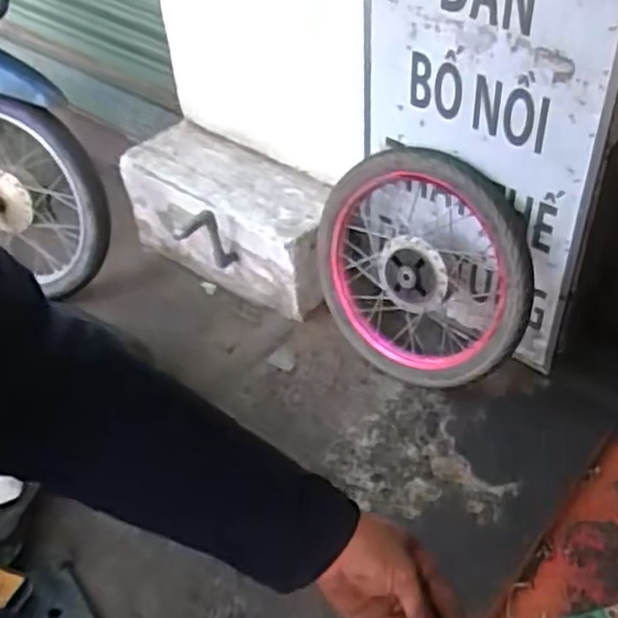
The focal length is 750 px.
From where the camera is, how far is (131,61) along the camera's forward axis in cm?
225.8

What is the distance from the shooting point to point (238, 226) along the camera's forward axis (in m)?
1.819

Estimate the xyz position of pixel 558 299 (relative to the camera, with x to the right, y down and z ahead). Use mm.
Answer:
(540, -21, 1552)

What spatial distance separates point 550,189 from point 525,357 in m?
0.464

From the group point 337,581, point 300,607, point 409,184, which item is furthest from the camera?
point 409,184

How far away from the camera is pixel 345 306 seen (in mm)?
1795

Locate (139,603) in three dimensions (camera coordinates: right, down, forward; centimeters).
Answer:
(-29.3, 52.4, 144.0)

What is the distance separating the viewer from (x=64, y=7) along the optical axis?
233.1 centimetres

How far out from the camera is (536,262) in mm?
1525

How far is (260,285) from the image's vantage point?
1.905 m

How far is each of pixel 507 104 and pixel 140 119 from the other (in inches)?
54.35

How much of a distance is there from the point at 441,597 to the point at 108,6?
2.030 m

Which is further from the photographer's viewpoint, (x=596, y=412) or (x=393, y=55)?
(x=596, y=412)

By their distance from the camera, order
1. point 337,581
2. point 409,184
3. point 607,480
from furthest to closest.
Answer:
1. point 409,184
2. point 607,480
3. point 337,581

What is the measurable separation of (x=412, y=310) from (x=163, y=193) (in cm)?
72.9

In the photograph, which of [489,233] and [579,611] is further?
[489,233]

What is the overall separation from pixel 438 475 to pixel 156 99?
1.395 m

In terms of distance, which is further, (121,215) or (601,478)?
(121,215)

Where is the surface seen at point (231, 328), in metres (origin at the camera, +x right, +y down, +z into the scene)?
(-0.188, 0.045, 1.961)

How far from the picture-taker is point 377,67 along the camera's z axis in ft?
4.976

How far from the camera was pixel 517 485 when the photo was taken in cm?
151.5

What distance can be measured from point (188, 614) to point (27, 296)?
3.848 feet

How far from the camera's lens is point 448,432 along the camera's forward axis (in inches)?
66.30
